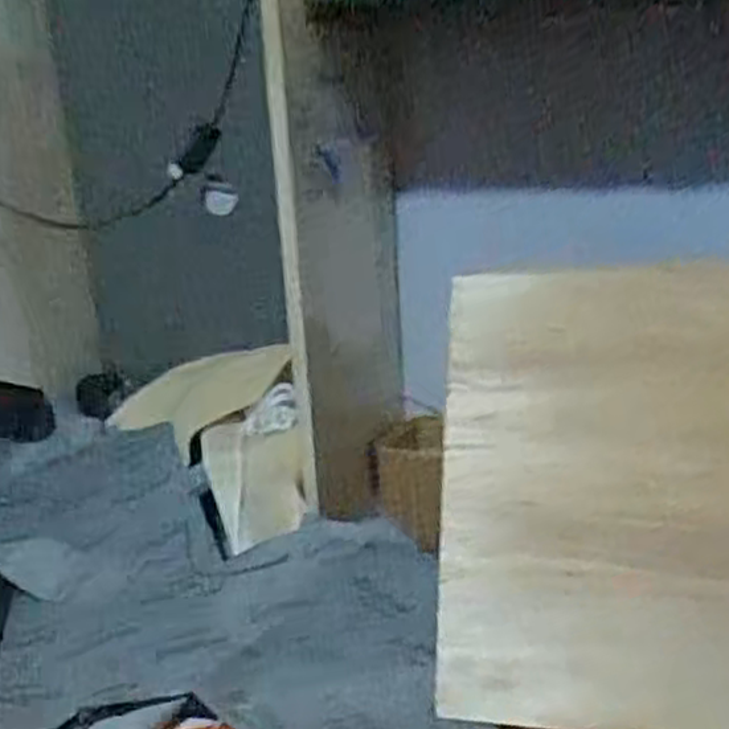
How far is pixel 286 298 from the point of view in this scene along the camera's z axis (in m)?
1.340

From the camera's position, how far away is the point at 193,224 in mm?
1189

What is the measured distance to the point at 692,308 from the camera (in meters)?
0.913

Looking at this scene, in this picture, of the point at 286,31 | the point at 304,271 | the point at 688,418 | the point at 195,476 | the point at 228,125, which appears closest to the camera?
the point at 286,31

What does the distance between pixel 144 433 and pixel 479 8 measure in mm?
668

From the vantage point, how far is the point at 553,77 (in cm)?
114.9

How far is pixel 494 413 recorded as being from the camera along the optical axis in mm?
896

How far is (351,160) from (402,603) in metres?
0.501

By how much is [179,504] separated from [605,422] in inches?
19.99

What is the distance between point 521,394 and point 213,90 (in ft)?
1.298

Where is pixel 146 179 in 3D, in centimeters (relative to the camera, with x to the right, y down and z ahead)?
(-24.0, -20.1, 107.6)

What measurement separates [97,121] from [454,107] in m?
0.455

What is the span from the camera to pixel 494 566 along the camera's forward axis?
87.1cm

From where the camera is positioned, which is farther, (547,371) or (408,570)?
(408,570)

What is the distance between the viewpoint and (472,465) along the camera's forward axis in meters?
0.893

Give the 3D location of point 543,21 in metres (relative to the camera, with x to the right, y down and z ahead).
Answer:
(0.187, -0.356, 1.047)

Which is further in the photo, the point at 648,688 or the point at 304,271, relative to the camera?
the point at 304,271

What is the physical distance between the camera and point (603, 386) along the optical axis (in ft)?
2.895

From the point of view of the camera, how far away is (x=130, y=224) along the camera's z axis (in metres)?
1.121

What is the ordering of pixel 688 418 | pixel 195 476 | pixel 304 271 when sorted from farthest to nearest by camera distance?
1. pixel 304 271
2. pixel 195 476
3. pixel 688 418

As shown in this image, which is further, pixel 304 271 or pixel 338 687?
pixel 304 271

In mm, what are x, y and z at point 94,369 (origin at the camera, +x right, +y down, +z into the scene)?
(-389, 9, 1378)

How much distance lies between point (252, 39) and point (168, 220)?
0.385 m
